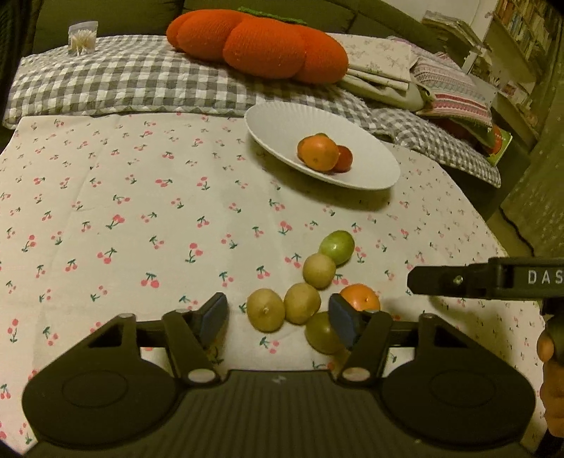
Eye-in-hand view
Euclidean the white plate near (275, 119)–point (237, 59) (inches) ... 4.6
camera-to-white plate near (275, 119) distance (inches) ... 13.6
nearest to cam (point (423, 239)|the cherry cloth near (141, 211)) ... cherry cloth near (141, 211)
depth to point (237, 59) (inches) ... 12.8
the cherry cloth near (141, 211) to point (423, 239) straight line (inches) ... 12.4
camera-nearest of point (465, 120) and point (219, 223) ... point (219, 223)
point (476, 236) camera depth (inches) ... 13.7
